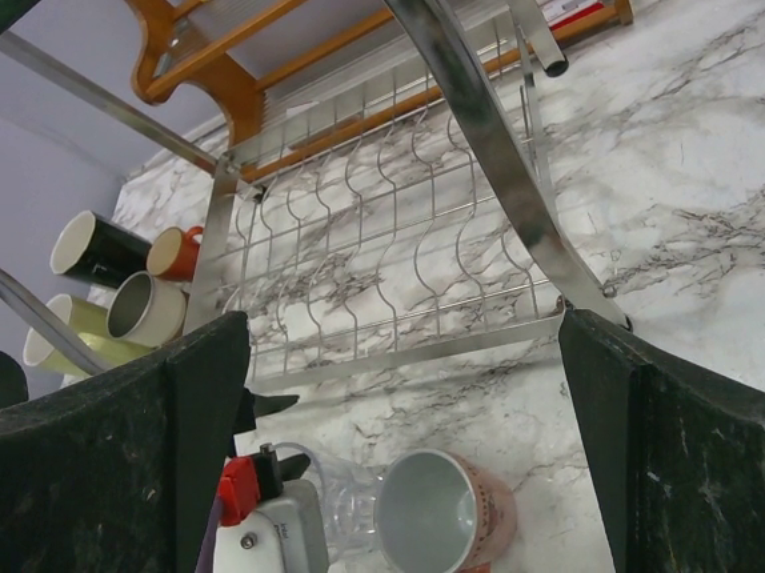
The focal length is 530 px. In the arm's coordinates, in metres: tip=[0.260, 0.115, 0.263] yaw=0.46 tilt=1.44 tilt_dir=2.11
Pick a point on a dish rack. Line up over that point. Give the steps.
Dish rack: at (467, 120)
Where the gripper would land: (619, 453)
Error right in the picture ≈ 0.006 m, ignoring height (the point only appears left of the landing spot because of the viewpoint)
Error up in the picture ≈ 0.106 m
Picture right, in the arm's axes = (cos(yaw), sin(yaw)) = (cos(0.46), sin(0.46)) = (0.896, 0.444)
Picture up, in the arm's axes = (-sin(yaw), cos(yaw)) = (-0.444, 0.896)
Move = error right × picture right + error up × picture up = 0.006 × (0.896, 0.444) + 0.106 × (-0.444, 0.896) = (-0.042, 0.098) m
Target = tip + move = (0.260, 0.115) + (-0.042, 0.098) = (0.218, 0.213) m
Distance to move = √((-0.042)² + 0.098²) = 0.107 m
Lined up before moving (within 0.02 m)? 0.107 ≥ 0.02, so no
